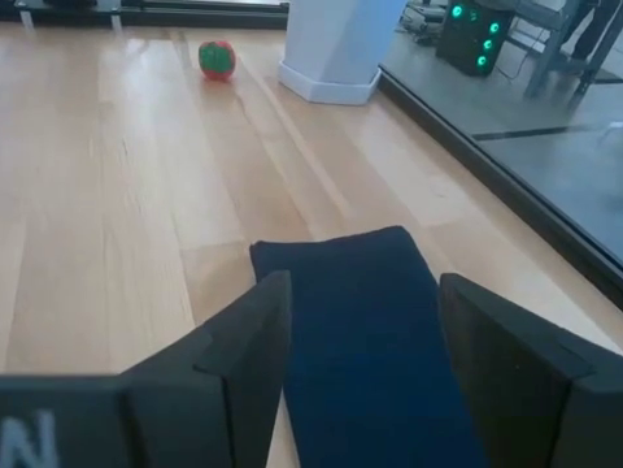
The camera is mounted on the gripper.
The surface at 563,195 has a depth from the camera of 77.3 inches.
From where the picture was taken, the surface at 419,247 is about 12.9 inches away.
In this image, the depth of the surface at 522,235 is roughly 14.0 inches.
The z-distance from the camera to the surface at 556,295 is 12.0 inches.
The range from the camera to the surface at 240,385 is 2.7 inches.
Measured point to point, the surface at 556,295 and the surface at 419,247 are 4.1 inches apart.
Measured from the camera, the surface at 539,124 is 101.2 inches away.
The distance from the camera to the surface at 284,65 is 20.2 inches.
